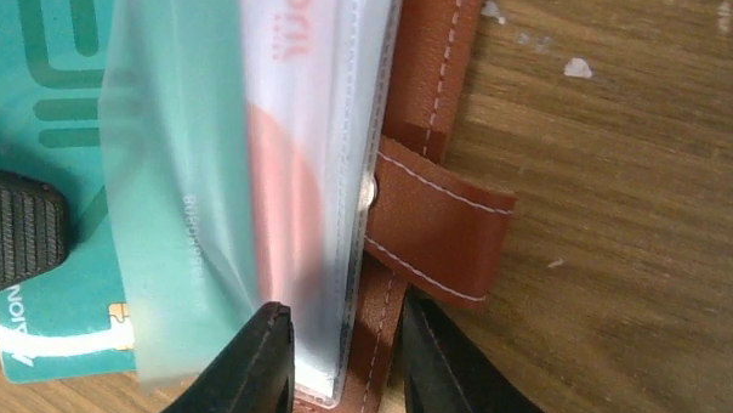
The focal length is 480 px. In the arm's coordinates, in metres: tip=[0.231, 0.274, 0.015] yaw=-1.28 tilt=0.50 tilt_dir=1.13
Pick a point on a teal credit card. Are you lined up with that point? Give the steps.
Teal credit card: at (41, 41)
Spot straight below the gripper: (348, 328)
Gap right in the image ≈ -0.054 m
Gap up in the image ≈ 0.057 m
Image right, in the arm's axes = (cos(yaw), sin(yaw)) = (cos(-1.28), sin(-1.28)) = (0.287, -0.958)
Image up, in the arm's axes = (-sin(yaw), cos(yaw)) = (0.958, 0.287)
Move = gap right × image right + gap up × image up = -0.054 × (0.287, -0.958) + 0.057 × (0.958, 0.287) = (0.039, 0.068) m
Target = tip + move = (0.231, 0.274) + (0.039, 0.068) = (0.270, 0.342) m
Length of the move = √(0.039² + 0.068²) = 0.078 m
Lined up (within 0.02 m)? 0.078 ≥ 0.02, so no
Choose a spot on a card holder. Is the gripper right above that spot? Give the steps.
Card holder: at (436, 30)
Spot straight below the gripper: (348, 328)
Gap right in the image ≈ 0.017 m
Gap up in the image ≈ 0.057 m
Image right, in the arm's axes = (cos(yaw), sin(yaw)) = (cos(-1.28), sin(-1.28)) = (0.287, -0.958)
Image up, in the arm's axes = (-sin(yaw), cos(yaw)) = (0.958, 0.287)
Move = gap right × image right + gap up × image up = 0.017 × (0.287, -0.958) + 0.057 × (0.958, 0.287) = (0.059, 0.000) m
Target = tip + move = (0.231, 0.274) + (0.059, 0.000) = (0.290, 0.274) m
Length of the move = √(0.059² + 0.000²) = 0.059 m
Lined up (within 0.02 m)? 0.059 ≥ 0.02, so no
